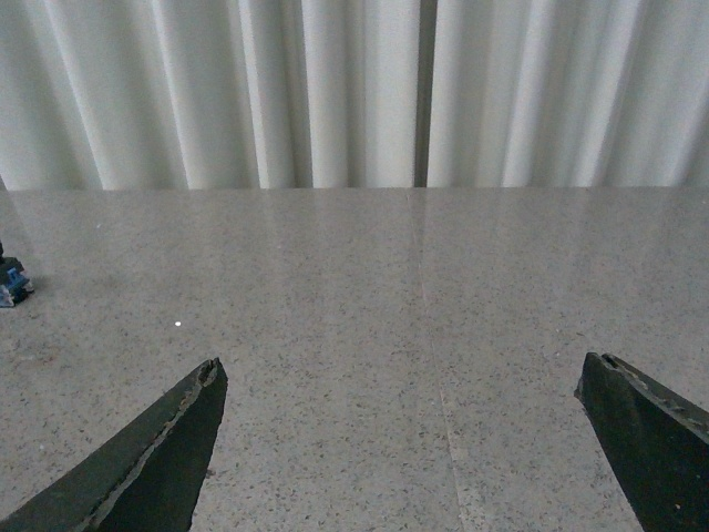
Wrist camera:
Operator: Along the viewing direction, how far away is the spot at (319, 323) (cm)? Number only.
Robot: 38.1
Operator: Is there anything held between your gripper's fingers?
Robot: No, there is nothing between the fingers.
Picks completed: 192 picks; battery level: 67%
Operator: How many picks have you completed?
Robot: 192 picks
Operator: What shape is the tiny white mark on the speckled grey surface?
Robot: Round, like a dot
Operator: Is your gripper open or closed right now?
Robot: Open
